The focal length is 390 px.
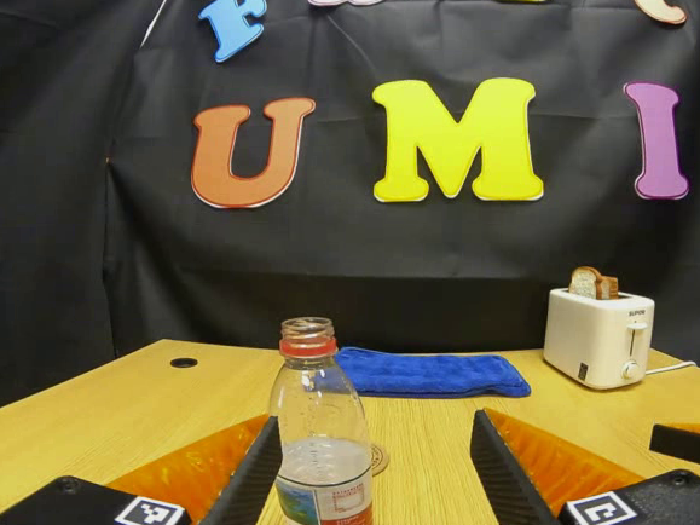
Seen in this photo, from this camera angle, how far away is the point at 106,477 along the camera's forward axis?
0.257 m

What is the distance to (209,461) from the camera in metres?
0.105

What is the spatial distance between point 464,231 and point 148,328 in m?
0.749

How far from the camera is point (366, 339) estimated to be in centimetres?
71.5

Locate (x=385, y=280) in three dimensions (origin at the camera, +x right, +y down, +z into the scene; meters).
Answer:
(0.063, 0.036, 0.694)

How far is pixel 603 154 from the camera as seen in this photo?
0.619 meters

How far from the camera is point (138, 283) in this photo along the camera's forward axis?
82.6 cm

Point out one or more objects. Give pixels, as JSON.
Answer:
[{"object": "upright water bottle", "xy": [323, 453]}]

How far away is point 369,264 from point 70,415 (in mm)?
566

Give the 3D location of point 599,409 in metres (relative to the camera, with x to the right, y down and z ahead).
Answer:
(0.310, 0.214, 0.382)

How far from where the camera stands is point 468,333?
68.7 cm

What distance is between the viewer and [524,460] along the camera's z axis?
0.099 m

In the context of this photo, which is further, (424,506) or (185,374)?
(185,374)

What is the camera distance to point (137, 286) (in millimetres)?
826

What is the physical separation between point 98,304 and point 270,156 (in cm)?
56.4

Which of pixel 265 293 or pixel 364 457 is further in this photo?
pixel 265 293

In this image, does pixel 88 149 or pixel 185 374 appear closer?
pixel 185 374

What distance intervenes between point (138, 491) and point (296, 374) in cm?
9.7
